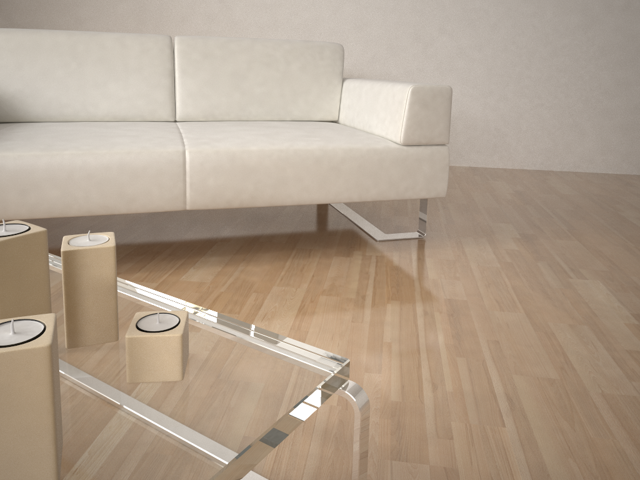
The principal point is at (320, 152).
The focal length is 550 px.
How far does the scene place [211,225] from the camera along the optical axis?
7.06ft

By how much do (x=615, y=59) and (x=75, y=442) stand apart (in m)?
3.63

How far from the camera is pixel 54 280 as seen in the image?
95 cm

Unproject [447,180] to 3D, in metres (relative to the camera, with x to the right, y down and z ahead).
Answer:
(0.44, 0.10, 1.89)

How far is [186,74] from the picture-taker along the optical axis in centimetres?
218

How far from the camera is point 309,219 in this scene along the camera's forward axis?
7.47 feet

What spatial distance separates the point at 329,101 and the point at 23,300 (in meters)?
1.82

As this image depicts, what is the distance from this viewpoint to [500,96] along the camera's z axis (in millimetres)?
3523

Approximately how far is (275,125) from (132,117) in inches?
22.1

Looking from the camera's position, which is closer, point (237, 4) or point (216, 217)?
point (216, 217)

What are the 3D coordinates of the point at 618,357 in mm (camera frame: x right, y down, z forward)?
(670, 461, 1228)

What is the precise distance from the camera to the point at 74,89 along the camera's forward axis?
6.75 ft

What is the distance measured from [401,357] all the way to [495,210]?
145 centimetres

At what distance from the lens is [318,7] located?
3.59m

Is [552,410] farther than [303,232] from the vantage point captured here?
No

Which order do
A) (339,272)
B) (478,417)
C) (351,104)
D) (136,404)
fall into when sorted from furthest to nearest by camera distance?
(351,104) > (339,272) > (478,417) > (136,404)

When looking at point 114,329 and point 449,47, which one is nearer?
point 114,329

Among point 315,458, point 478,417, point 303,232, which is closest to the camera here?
point 315,458

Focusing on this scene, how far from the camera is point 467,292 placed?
1.57 metres

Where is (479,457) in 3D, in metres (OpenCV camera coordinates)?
(0.26, 0.50, 0.90)

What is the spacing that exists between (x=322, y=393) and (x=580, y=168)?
3316 millimetres

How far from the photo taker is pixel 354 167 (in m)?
1.77

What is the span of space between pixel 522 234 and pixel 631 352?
90cm
